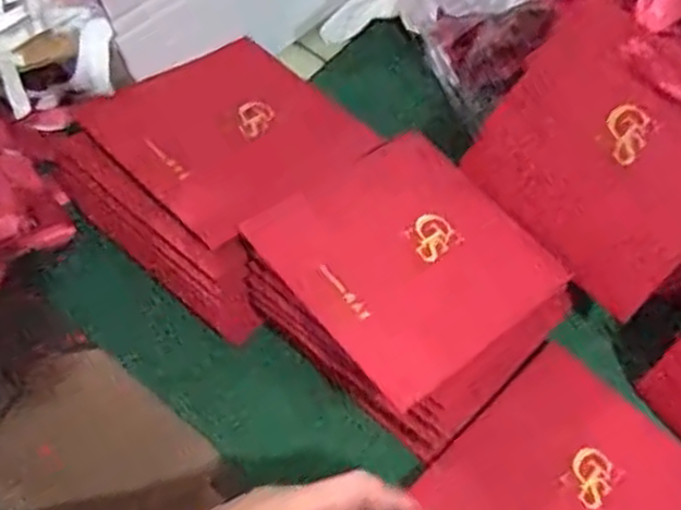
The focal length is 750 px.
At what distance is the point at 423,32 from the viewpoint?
0.563 metres

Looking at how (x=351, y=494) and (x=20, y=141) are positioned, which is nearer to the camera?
(x=351, y=494)

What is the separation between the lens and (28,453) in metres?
0.466

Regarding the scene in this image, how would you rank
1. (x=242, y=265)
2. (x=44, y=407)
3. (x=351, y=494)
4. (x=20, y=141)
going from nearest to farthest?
(x=351, y=494) → (x=242, y=265) → (x=44, y=407) → (x=20, y=141)

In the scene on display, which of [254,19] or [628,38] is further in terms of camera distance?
[254,19]

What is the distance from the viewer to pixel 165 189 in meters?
0.440

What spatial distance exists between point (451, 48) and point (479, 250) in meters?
0.189

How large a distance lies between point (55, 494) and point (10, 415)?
0.183ft

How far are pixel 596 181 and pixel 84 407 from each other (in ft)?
1.111

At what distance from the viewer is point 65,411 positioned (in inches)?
18.61

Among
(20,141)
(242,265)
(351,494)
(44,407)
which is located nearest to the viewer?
(351,494)

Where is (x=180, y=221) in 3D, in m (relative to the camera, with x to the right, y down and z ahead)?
(-0.090, -0.019, 0.437)

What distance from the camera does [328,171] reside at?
18.08 inches

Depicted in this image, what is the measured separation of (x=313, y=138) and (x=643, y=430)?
0.885ft

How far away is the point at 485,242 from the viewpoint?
0.439 meters

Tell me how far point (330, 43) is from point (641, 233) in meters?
0.285

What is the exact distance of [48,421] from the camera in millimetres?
472

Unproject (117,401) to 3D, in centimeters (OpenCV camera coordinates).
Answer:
(-13.6, 9.0, 47.4)

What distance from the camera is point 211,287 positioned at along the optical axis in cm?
44.3

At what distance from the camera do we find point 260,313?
44.2 cm

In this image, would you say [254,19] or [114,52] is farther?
[254,19]

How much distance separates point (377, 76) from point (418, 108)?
0.047 m

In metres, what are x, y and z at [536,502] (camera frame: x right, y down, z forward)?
(0.111, 0.139, 0.414)
